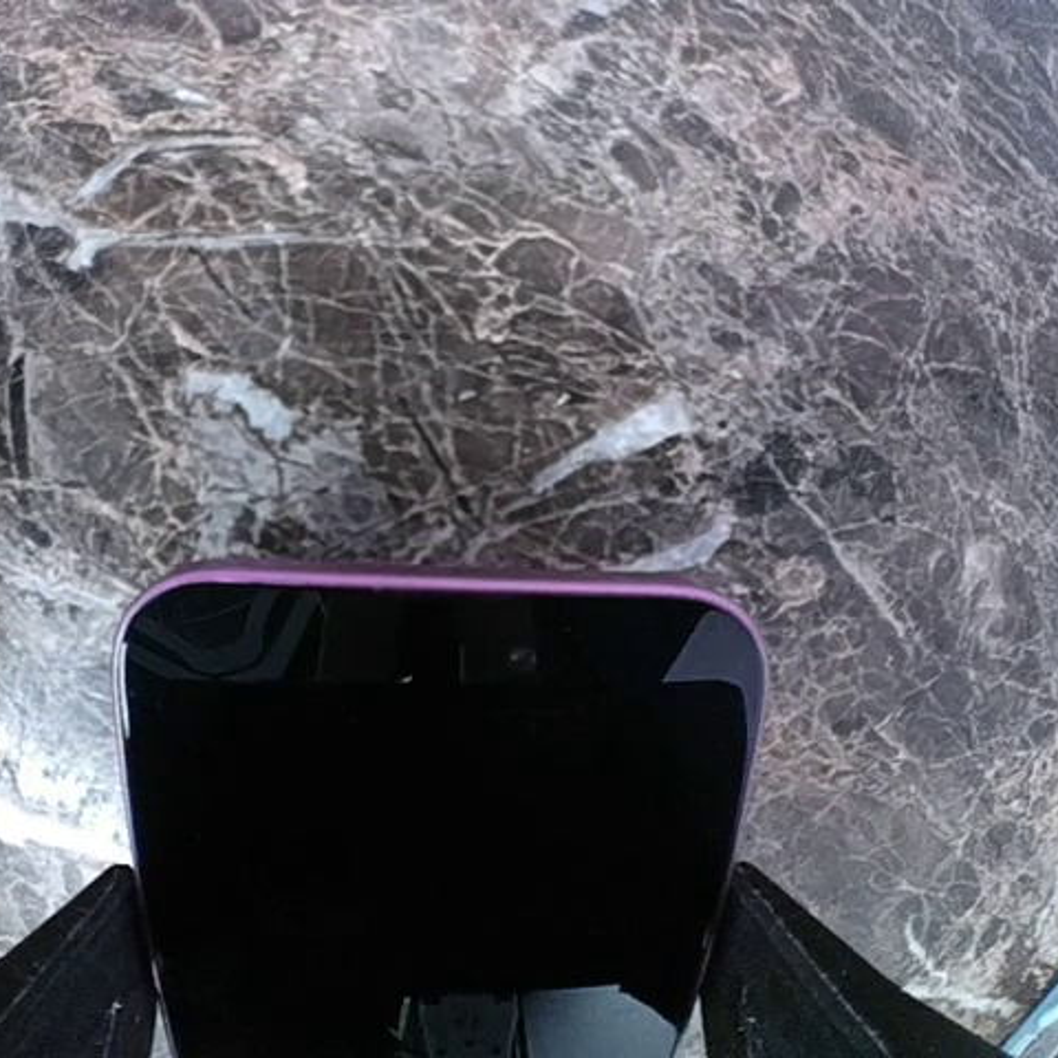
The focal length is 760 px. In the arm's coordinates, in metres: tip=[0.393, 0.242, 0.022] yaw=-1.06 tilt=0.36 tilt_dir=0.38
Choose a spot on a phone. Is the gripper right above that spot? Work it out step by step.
Phone: pixel (435, 803)
Spot straight below the gripper: (429, 914)
Offset right in the picture ≈ 0.001 m
Offset up in the picture ≈ 0.021 m
Picture right, in the arm's axes = (cos(yaw), sin(yaw)) = (cos(-1.06), sin(-1.06)) = (0.489, -0.872)
Picture up, in the arm's axes = (-sin(yaw), cos(yaw)) = (0.872, 0.489)
Move = offset right · picture right + offset up · picture up = 0.001 · (0.489, -0.872) + 0.021 · (0.872, 0.489) = (0.019, 0.009) m
Target = tip + move = (0.393, 0.242) + (0.019, 0.009) = (0.412, 0.251) m
Distance to move = √(0.019² + 0.009²) = 0.021 m
Lined up (within 0.02 m)? 0.021 ≥ 0.02, so no
